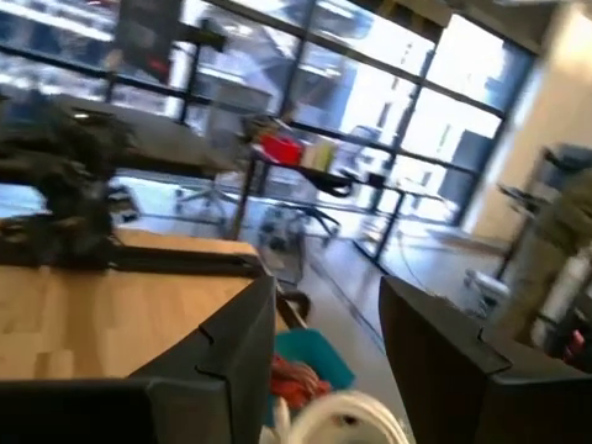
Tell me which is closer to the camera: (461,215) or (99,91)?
(99,91)

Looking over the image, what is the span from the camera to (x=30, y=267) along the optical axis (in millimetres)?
692

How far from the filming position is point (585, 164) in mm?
2997

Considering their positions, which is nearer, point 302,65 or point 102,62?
point 102,62

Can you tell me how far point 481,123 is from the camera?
5.130 metres

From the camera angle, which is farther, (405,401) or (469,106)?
(469,106)

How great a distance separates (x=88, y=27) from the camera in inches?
125.57

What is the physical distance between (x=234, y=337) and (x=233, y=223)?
294.6 centimetres

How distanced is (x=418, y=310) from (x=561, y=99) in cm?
591.6

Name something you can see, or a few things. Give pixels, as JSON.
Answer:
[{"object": "blue bin", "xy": [310, 368]}]

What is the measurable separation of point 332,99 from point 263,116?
1.510 m

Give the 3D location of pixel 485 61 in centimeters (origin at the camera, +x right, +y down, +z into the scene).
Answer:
(227.1, -193.1, 476.4)

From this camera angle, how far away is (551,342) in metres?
2.723

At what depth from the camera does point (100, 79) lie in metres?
3.342

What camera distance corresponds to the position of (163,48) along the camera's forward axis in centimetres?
106.9

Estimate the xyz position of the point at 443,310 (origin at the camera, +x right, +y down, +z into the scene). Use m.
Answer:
(0.030, 0.018, 0.082)

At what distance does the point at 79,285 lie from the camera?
2.257 feet

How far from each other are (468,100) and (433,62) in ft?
2.465
